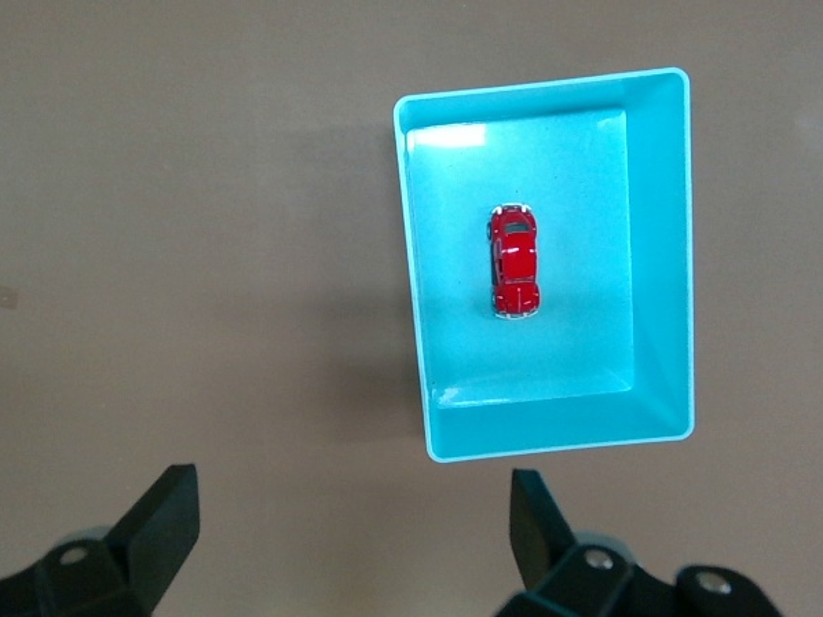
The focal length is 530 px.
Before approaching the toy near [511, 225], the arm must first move 12.7 centimetres right and 8.0 centimetres up.
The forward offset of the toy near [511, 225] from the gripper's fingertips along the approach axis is 36.0 centimetres.
